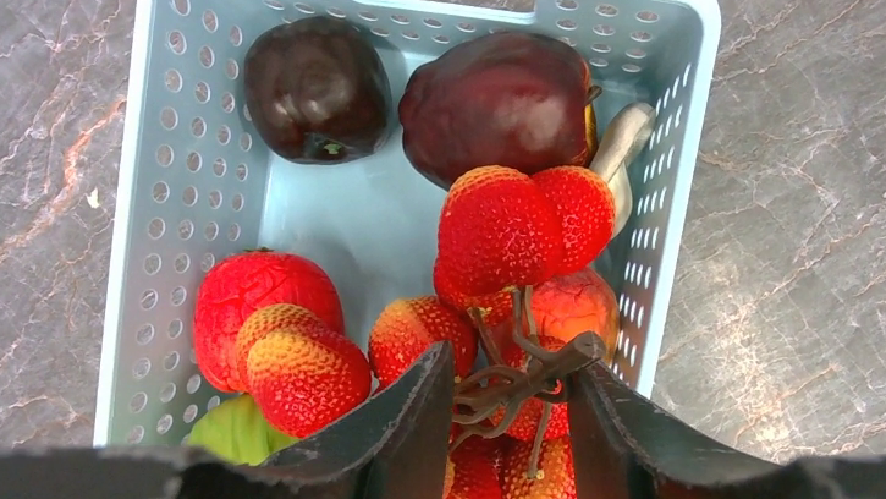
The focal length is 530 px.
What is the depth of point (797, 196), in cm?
25.4
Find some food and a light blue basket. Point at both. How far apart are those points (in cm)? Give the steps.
Food: at (315, 82), depth ~ 21.6 cm
Light blue basket: at (215, 201), depth ~ 24.3 cm
Difference in the image plane ~ 7.2 cm
Depth difference = 24.3 - 21.6 = 2.7 cm
Total distance = sqrt(difference in the image plane**2 + depth difference**2) = sqrt(7.2**2 + 2.7**2) = 7.7 cm
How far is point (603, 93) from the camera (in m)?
0.25
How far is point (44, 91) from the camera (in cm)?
28.8
